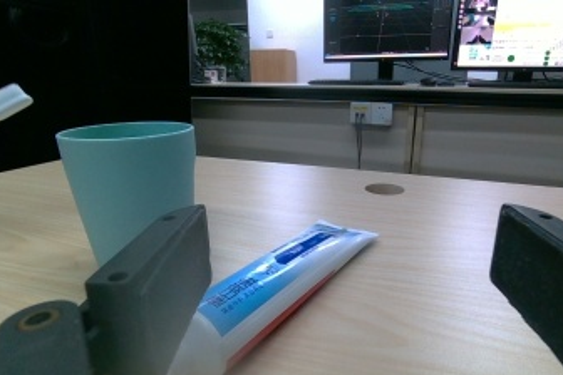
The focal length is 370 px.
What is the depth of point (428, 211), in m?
0.38
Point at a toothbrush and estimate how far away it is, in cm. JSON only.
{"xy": [7, 99], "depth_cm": 27.2}
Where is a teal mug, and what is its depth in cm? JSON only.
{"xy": [128, 159], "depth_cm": 21.8}
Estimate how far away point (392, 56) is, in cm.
171.3
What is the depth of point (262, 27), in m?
2.80
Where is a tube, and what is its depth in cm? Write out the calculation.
Location: (252, 300)
Edge pixels: (238, 272), (282, 320)
Span in pixels = sqrt((282 - 238)^2 + (320 - 272)^2) = 65 px
Actual span: about 3.5 cm
Depth = focal length * actual span / span in pixels = 370 * 3.5 / 65 = 19.9 cm
